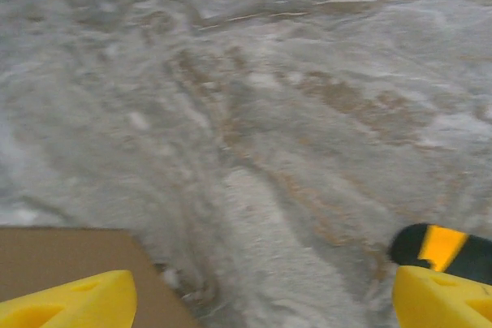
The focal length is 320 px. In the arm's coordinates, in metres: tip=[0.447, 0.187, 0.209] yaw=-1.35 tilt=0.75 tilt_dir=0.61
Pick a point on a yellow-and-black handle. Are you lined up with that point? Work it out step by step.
Yellow-and-black handle: at (435, 248)
Spot straight below the gripper: (337, 255)
Error right in the image ~ 0.072 m
Error up in the image ~ 0.005 m
Image right, in the arm's axes = (cos(yaw), sin(yaw)) = (cos(-1.35), sin(-1.35)) = (0.219, -0.976)
Image up, in the arm's axes = (-sin(yaw), cos(yaw)) = (0.976, 0.219)
Move = error right * image right + error up * image up = 0.072 * (0.219, -0.976) + 0.005 * (0.976, 0.219) = (0.021, -0.069) m
New position = tip + move = (0.447, 0.187) + (0.021, -0.069) = (0.468, 0.118) m
Distance to move = sqrt(0.021**2 + (-0.069)**2) = 0.072 m
Lined up (within 0.02 m)? 0.072 >= 0.02, so no
